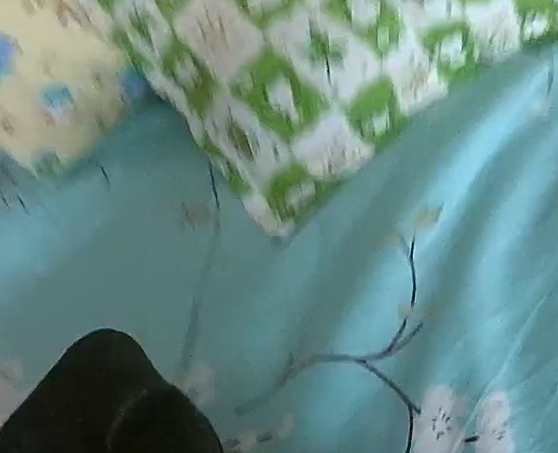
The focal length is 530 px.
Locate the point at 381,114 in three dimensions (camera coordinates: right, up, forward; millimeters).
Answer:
(57, 62, 284)

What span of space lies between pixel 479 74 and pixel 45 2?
0.894ft

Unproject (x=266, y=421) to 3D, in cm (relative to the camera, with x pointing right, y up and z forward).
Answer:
(-0.3, -7.4, 19.6)

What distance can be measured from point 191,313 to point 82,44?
0.666 feet

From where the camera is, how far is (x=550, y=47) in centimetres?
27.5

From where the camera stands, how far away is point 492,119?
0.846 feet

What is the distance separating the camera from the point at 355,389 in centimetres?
19.0

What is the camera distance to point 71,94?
0.344m

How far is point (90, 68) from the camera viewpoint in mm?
340

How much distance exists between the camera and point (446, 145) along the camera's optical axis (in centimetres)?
26.0

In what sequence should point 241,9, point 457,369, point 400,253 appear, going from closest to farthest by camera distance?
point 457,369
point 400,253
point 241,9

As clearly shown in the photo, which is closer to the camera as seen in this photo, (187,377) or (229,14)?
(187,377)

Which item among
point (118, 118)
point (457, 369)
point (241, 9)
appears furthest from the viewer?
point (118, 118)

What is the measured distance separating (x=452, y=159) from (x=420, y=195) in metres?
0.028

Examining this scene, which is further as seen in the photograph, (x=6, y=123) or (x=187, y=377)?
(x=6, y=123)

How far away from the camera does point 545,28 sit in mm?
278

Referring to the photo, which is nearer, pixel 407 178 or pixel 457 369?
pixel 457 369

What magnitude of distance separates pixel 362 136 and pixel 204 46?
98 millimetres

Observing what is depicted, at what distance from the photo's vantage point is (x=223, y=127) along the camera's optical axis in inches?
11.63

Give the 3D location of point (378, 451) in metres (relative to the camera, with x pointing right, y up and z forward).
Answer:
(0.036, -0.074, 0.169)

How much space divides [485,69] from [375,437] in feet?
0.719

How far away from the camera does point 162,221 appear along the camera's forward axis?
321 mm

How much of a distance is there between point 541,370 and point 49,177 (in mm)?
355
